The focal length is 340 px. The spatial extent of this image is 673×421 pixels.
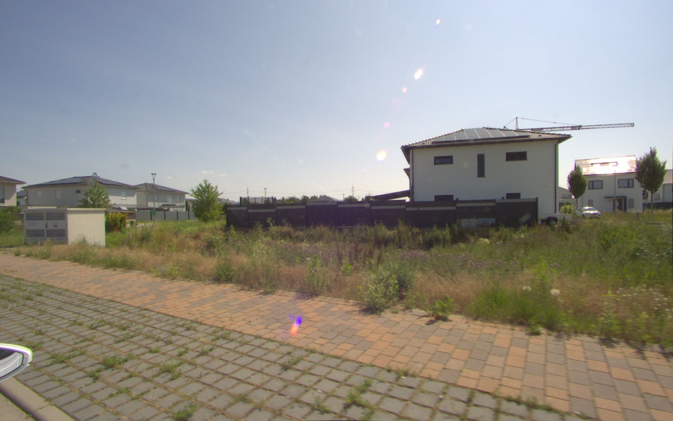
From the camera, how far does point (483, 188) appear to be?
87.0 ft

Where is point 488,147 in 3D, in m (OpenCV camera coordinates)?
(11.60, -5.09, 26.36)

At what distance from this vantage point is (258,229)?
2638cm

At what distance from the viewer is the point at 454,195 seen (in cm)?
2711

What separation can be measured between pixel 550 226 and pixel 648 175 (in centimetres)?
1306

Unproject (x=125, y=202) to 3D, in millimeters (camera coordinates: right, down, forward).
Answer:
(-35462, -2307, 57620)

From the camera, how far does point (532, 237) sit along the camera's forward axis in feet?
58.3

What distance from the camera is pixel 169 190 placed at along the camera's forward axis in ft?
233

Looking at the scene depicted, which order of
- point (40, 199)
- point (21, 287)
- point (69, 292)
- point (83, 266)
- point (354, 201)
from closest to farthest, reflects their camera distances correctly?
point (69, 292) < point (21, 287) < point (83, 266) < point (354, 201) < point (40, 199)

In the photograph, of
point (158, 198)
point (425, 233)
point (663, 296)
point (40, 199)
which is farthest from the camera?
point (158, 198)

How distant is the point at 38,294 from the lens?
634cm

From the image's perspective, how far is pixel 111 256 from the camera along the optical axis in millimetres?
9511

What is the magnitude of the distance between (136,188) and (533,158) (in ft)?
198

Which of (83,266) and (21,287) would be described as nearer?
(21,287)

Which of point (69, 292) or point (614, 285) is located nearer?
point (614, 285)

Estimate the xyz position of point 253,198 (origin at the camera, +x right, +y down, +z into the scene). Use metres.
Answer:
(-6.84, -1.49, 28.30)

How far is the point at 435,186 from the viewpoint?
90.1 feet

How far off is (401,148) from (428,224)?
6883 millimetres

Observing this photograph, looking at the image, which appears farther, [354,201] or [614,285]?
[354,201]

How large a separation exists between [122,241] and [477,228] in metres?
21.6

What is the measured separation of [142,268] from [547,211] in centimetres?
2648

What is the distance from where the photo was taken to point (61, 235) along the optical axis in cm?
1681

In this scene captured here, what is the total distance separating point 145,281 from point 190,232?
18.3 m
